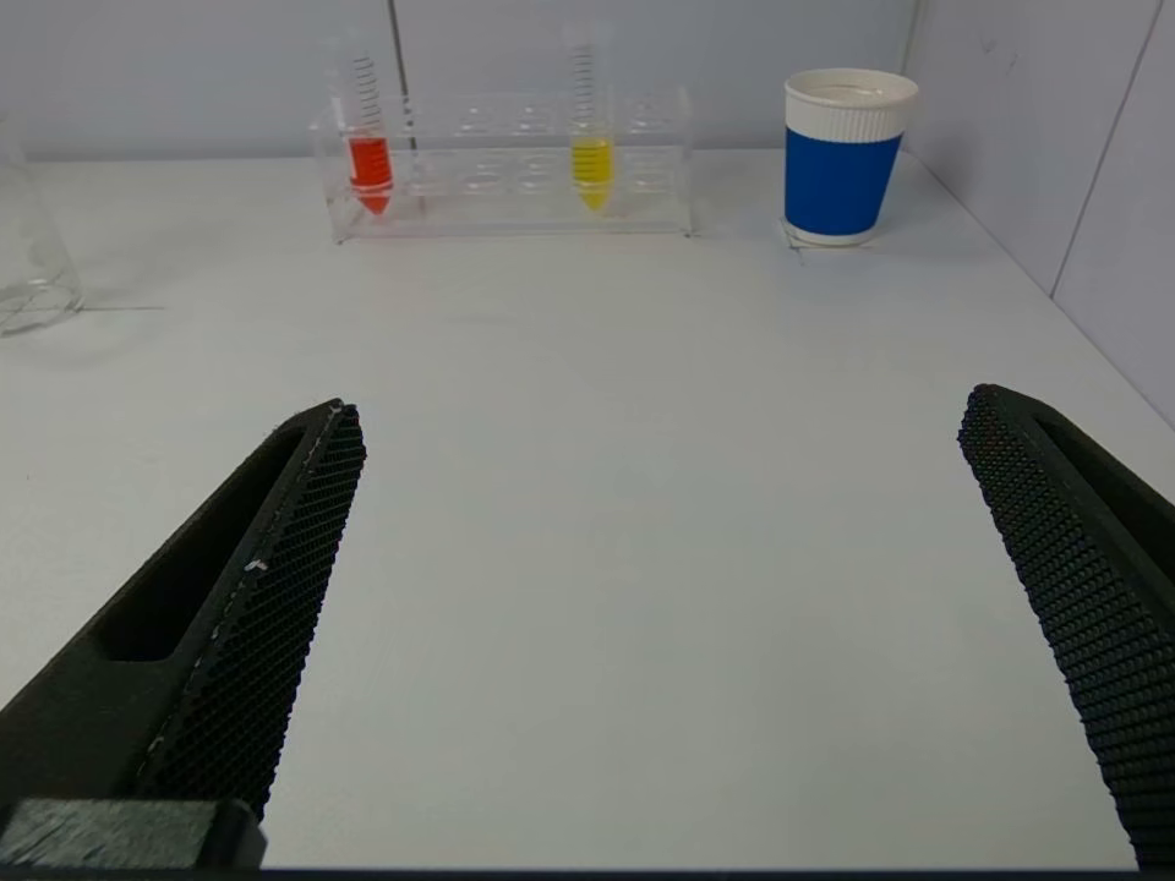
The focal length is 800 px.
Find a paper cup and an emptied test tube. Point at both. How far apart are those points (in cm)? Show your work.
Paper cup: at (847, 105), depth ≈ 44.2 cm
Emptied test tube: at (580, 38), depth ≈ 62.3 cm
Offset in the image plane ≈ 20.2 cm
Depth offset = 62.3 − 44.2 = 18.1 cm
Distance = √(offset in the image plane² + depth offset²) = √(20.2² + 18.1²) = 27.1 cm
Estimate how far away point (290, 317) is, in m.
0.442
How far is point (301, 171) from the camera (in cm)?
62.6
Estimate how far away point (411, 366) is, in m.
0.398
